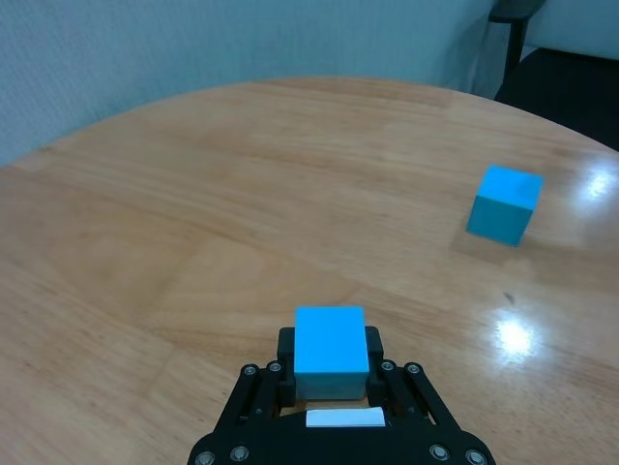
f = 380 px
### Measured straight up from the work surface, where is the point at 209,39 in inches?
Its height is 0.7 inches.

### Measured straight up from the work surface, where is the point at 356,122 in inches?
It's 0.0 inches up.

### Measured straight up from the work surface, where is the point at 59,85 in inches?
It's 1.6 inches up.

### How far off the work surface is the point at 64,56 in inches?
It's 2.4 inches up.

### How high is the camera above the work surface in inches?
The camera is at 7.2 inches.

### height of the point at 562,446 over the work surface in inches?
It's 0.0 inches up.

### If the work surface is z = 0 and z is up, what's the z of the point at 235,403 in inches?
It's 1.9 inches up.

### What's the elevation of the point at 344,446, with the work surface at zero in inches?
It's 2.9 inches up.

